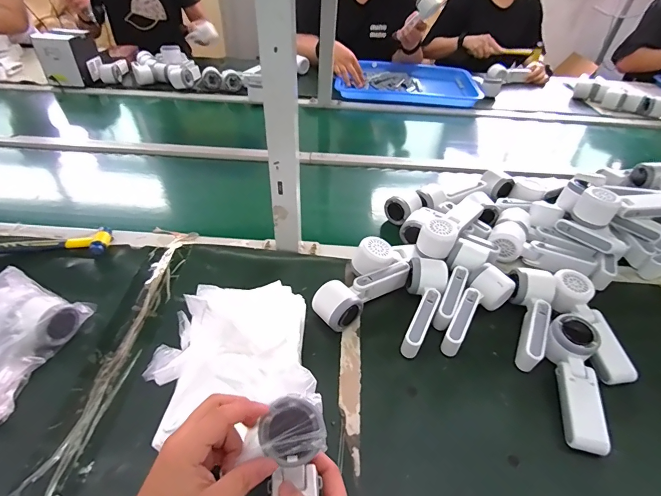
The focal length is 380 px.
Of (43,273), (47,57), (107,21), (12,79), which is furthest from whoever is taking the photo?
(107,21)

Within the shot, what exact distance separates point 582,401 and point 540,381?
0.187 ft

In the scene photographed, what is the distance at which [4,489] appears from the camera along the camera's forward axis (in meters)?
0.391

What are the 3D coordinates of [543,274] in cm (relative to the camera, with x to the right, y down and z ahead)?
(32.4, 4.1, 57.8)

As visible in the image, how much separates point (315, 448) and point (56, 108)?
143.7 centimetres

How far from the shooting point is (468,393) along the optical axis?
0.491m

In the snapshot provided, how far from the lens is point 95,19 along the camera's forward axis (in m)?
1.406

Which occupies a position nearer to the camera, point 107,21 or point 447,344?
point 447,344

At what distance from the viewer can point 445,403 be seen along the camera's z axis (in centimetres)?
47.9

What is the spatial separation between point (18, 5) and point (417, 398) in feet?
6.015

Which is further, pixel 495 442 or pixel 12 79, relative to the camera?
pixel 12 79

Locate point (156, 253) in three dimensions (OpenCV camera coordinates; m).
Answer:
(-0.306, 0.010, 0.656)

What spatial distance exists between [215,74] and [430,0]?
70.1cm

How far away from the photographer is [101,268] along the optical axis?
0.628m

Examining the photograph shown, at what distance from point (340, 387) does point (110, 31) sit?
1.732 meters

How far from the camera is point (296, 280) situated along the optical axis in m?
0.615

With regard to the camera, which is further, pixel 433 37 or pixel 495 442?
pixel 433 37

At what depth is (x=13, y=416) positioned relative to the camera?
0.449 metres

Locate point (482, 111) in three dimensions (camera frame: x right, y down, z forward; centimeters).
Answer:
(49.6, -44.5, 123.0)

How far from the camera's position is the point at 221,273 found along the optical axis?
0.616 metres

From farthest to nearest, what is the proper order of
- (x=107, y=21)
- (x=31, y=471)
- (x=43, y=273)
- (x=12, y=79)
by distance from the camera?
(x=107, y=21) > (x=12, y=79) > (x=43, y=273) > (x=31, y=471)

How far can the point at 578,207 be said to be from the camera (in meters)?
0.671

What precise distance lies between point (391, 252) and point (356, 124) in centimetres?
76.2
